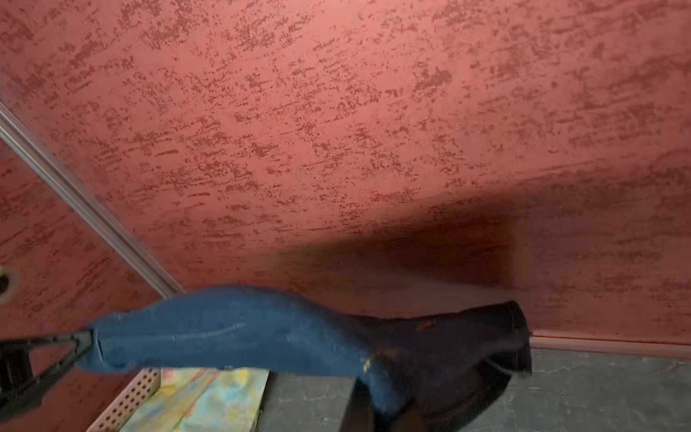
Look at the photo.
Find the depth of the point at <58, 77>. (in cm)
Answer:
around 56.6 cm
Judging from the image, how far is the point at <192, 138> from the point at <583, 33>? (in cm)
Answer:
around 54.1 cm
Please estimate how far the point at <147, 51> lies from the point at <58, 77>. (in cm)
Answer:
around 23.0 cm
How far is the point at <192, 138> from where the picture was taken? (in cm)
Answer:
around 53.6 cm
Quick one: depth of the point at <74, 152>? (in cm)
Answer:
around 70.4 cm
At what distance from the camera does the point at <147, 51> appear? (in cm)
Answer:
around 45.8 cm
